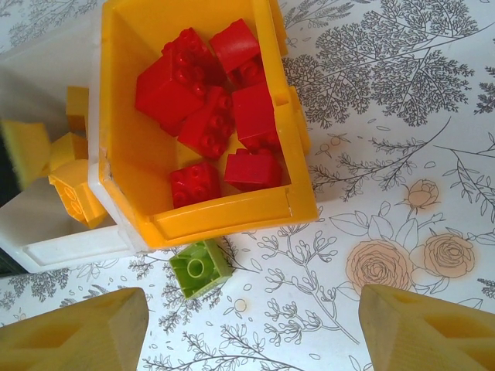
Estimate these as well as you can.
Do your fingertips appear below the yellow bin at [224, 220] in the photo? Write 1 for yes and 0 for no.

1.

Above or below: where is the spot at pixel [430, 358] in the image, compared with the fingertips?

Below.

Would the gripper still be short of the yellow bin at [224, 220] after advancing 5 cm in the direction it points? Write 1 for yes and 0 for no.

1

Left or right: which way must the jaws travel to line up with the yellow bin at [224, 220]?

Left.

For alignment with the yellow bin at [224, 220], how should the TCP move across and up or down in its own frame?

1.7 cm to the left, 3.1 cm down.

